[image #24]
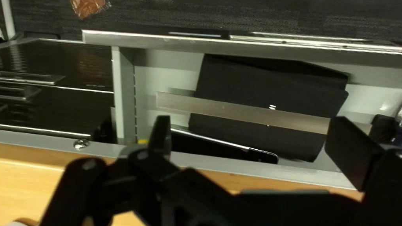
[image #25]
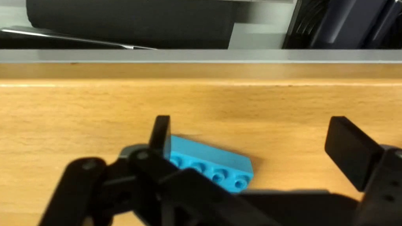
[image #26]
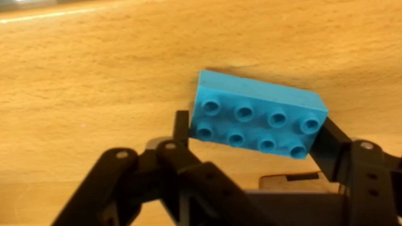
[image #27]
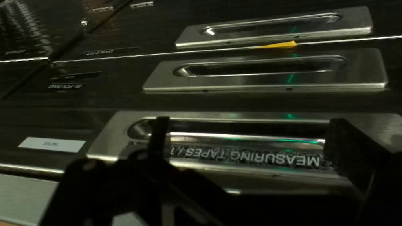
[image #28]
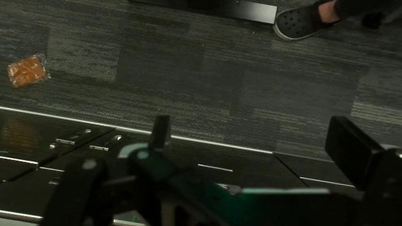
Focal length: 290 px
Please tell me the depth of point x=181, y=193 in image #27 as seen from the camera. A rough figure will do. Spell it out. Nine centimetres.
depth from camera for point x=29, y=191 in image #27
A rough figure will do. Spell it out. Twenty-two centimetres.
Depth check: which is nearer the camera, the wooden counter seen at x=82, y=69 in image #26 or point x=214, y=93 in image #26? Point x=214, y=93 in image #26.
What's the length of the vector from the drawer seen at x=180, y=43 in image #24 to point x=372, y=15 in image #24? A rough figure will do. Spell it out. One hundred fourteen centimetres.
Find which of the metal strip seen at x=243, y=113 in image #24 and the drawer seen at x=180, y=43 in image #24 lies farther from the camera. The metal strip.
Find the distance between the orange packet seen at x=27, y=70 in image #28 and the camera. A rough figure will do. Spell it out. One hundred thirty-four centimetres.
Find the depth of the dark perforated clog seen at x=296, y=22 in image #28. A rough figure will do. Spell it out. One hundred twenty-five centimetres.
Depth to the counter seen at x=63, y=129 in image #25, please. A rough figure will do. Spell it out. Twenty centimetres.
